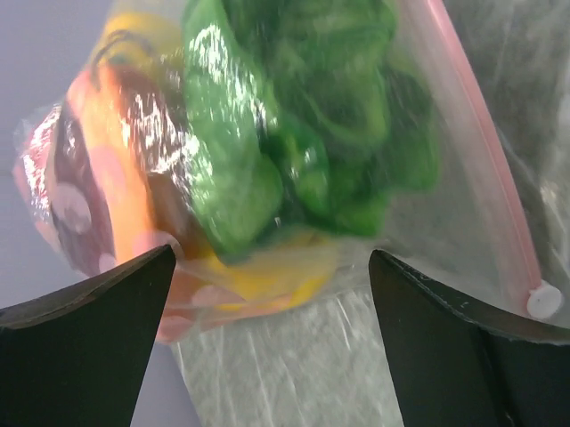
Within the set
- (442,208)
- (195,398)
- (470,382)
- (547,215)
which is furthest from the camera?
(195,398)

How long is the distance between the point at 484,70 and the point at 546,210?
0.077m

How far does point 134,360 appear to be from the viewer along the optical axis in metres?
0.113

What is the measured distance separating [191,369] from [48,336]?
1.082ft

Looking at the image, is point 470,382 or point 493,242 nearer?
point 470,382

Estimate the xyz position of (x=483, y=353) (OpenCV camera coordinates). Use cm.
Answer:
(3.8, 2.6, 6.5)

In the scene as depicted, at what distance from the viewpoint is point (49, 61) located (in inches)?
17.59

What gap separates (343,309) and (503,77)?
0.164 meters

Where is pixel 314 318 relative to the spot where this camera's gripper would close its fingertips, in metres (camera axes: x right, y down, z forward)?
(0.029, 0.057, 0.106)

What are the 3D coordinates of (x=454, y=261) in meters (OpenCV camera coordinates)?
(0.092, 0.025, 0.186)

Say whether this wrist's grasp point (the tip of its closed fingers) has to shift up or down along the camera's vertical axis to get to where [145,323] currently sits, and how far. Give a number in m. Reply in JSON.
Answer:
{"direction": "down", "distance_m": 0.020}

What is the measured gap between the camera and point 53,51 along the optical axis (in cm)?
44.1

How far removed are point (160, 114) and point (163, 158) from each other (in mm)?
18

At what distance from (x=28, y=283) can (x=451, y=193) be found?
1.503 feet

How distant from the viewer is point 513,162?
0.560 feet

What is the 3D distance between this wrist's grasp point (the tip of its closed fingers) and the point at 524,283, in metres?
0.116

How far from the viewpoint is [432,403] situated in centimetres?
8.7

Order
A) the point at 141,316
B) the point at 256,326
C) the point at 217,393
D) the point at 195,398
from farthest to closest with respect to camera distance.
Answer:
1. the point at 195,398
2. the point at 217,393
3. the point at 256,326
4. the point at 141,316

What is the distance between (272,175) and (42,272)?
424 mm

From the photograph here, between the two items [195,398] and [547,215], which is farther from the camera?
[195,398]

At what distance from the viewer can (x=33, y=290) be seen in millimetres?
403

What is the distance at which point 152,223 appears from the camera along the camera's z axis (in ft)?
0.478

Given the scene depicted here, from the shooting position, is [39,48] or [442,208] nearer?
[442,208]

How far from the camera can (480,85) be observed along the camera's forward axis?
0.181 metres

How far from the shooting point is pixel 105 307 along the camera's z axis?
95 mm

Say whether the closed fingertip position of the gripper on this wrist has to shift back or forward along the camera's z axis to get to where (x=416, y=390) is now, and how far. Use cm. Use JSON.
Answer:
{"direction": "back", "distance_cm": 5.1}

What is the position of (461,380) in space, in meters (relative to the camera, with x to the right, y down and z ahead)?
(0.038, 0.035, 0.073)
